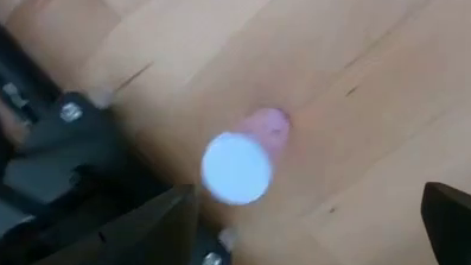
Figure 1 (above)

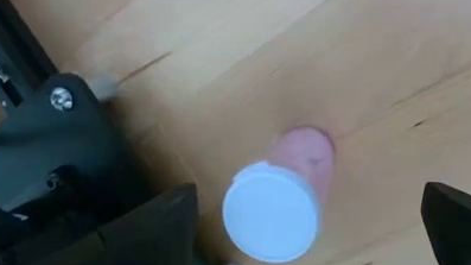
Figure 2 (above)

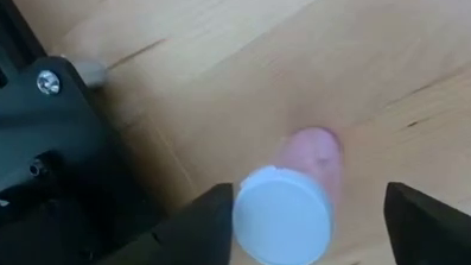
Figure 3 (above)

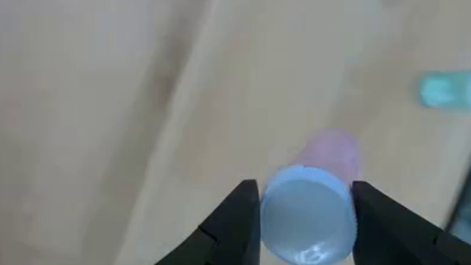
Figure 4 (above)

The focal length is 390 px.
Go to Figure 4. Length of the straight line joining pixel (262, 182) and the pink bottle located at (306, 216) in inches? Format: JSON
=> {"estimate_in": 5.7}
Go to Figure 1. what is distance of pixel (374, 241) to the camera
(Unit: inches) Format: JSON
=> {"estimate_in": 8.0}
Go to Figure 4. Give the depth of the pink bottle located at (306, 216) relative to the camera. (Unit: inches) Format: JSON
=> {"estimate_in": 3.8}
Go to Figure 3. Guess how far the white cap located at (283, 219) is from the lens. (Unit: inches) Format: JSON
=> {"estimate_in": 3.5}
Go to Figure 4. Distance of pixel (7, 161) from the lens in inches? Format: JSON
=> {"estimate_in": 10.8}
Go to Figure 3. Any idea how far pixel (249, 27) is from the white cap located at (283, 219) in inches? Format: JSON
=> {"estimate_in": 3.4}
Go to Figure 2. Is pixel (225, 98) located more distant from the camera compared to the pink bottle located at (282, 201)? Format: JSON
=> {"estimate": true}
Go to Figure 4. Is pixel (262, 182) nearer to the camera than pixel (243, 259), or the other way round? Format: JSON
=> {"estimate": "pixel (243, 259)"}
